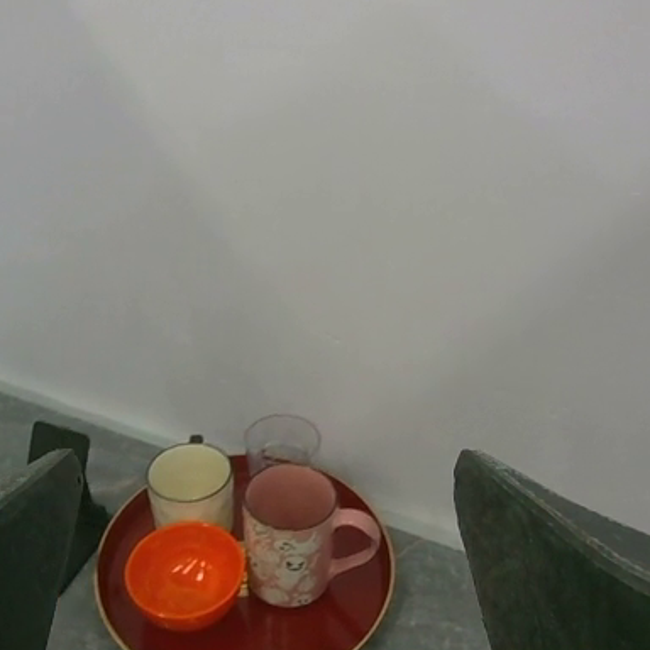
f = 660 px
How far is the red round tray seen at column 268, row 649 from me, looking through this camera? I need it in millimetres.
Roughly 609 millimetres.

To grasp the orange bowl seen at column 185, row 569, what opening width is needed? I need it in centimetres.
I'd say 10.7 centimetres.

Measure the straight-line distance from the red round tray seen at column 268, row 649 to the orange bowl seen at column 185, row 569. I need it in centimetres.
Looks like 10.9 centimetres.

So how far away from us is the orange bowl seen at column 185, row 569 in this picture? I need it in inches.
The camera is 25.5 inches from the orange bowl seen at column 185, row 569.

